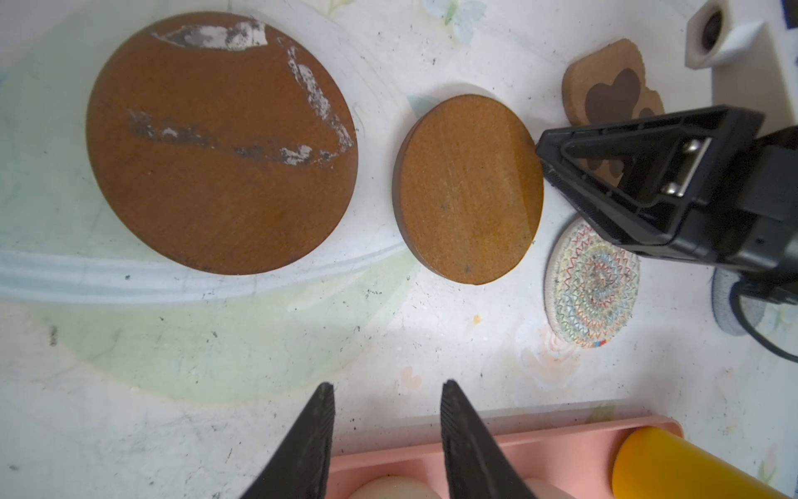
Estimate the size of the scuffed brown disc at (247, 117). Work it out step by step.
Actual size ~ 10.8 cm
Endpoints: (133, 232), (311, 54)
Size in the image = sqrt((311 - 133)**2 + (232 - 54)**2) = 252 px
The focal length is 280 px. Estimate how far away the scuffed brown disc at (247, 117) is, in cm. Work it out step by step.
Distance from the camera = focal length * actual size / size in the image = 280 * 10.8 / 252 = 12.0 cm
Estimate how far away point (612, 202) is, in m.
0.154
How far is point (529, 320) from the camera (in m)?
0.212
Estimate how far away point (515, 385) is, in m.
0.211
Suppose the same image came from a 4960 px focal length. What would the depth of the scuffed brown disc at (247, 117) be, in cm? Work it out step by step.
Distance from the camera = focal length * actual size / size in the image = 4960 * 10.8 / 252 = 212.6 cm
